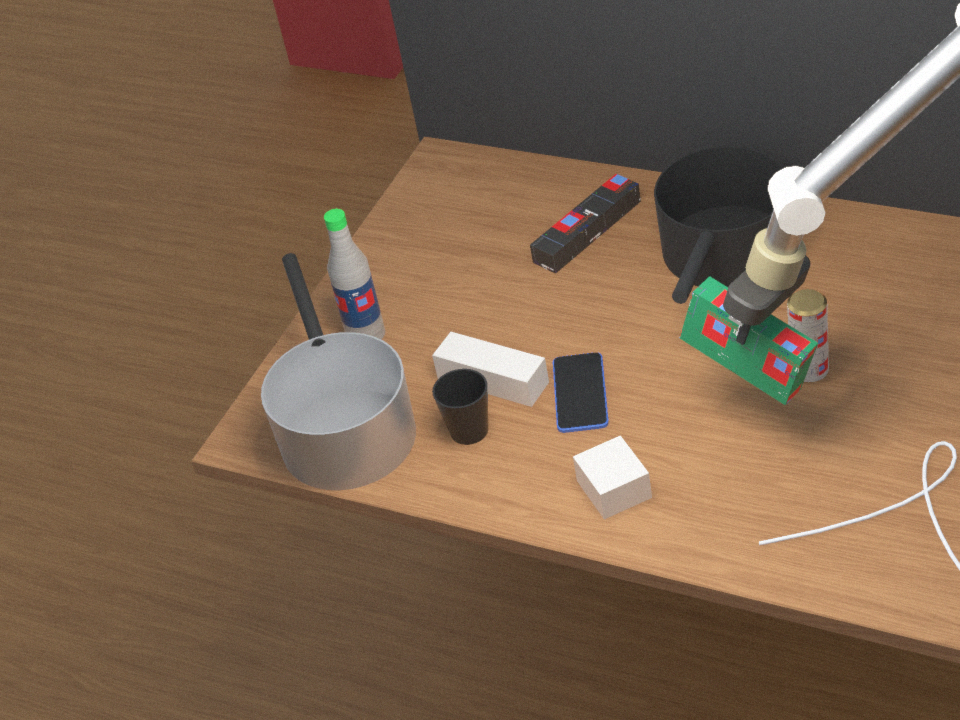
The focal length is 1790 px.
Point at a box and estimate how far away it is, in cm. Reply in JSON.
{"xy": [762, 351], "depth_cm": 228.0}
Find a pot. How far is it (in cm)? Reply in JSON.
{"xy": [336, 401], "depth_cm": 259.1}
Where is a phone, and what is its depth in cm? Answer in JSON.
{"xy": [580, 392], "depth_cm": 252.2}
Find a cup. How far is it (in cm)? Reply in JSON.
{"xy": [463, 404], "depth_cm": 251.4}
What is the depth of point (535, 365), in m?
2.513
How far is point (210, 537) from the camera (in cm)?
361.4
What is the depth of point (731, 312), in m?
2.209
